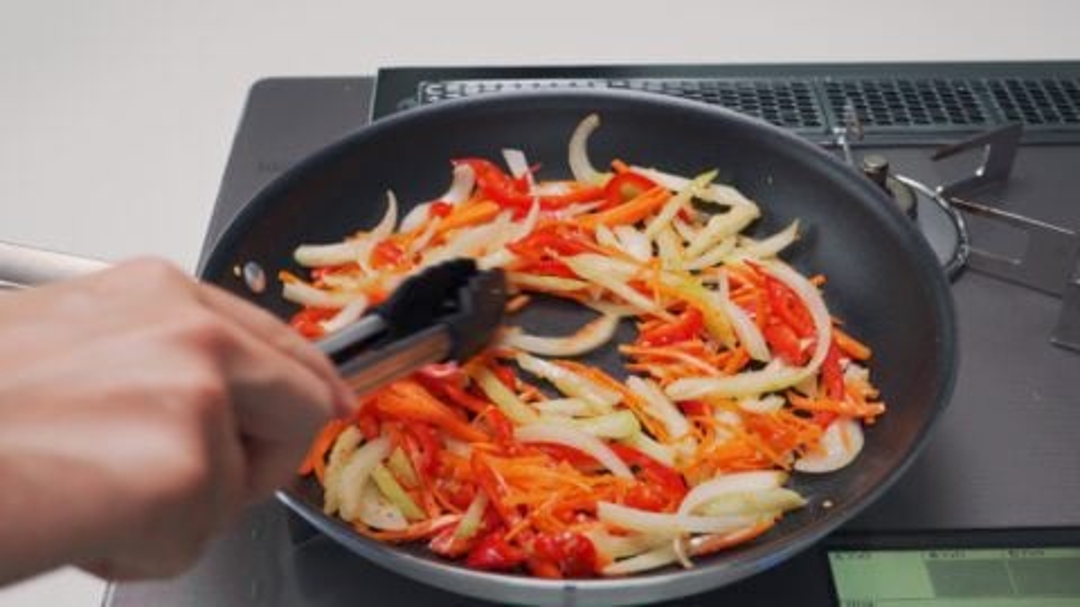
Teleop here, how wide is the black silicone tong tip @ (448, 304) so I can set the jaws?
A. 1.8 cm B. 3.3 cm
B
